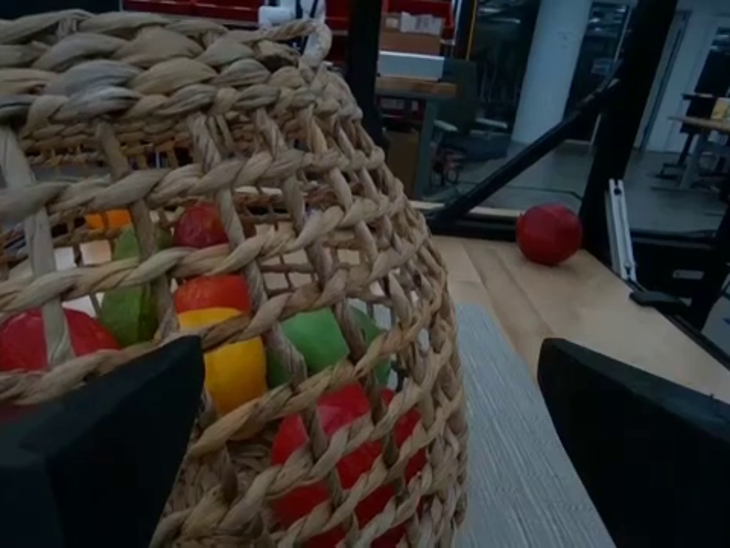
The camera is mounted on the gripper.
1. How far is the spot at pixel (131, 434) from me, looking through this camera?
7.2 centimetres
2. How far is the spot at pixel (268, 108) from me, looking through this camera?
12.0 centimetres
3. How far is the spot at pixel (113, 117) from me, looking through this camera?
10.0 centimetres
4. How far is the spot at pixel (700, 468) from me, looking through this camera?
7.0 centimetres
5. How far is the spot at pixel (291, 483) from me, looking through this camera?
10.6 centimetres
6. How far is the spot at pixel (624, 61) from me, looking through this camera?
65.1 centimetres
